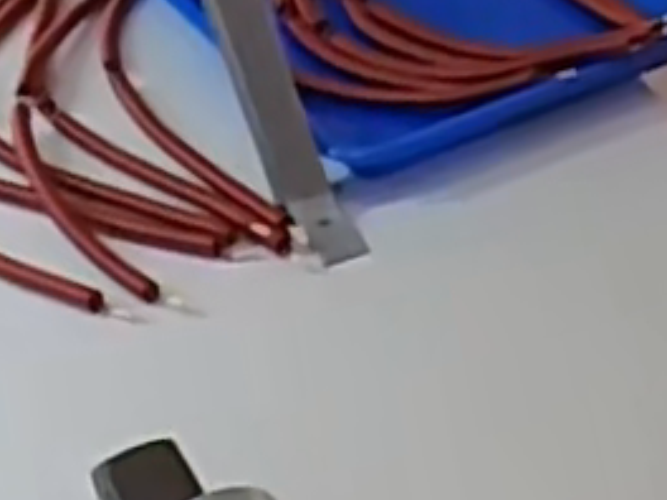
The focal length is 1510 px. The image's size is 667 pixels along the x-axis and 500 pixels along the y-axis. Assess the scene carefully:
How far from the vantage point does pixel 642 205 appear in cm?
74.4

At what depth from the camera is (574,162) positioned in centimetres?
77.0

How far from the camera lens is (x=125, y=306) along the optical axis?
72.1cm

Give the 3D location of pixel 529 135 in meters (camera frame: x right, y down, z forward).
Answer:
(0.102, -0.060, 0.793)

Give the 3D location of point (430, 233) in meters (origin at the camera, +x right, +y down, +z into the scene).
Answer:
(0.048, -0.008, 0.749)

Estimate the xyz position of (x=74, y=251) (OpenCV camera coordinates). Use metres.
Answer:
(-0.128, 0.001, 0.748)

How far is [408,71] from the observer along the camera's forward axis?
854 mm

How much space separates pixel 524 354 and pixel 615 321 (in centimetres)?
4.5

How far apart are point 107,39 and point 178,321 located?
0.272 metres

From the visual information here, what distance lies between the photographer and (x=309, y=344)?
0.710 m

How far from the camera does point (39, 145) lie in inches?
32.96

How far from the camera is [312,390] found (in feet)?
2.282

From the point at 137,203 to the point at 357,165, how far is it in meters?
0.115

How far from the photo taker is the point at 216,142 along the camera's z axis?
0.831 m

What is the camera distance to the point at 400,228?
0.753 meters
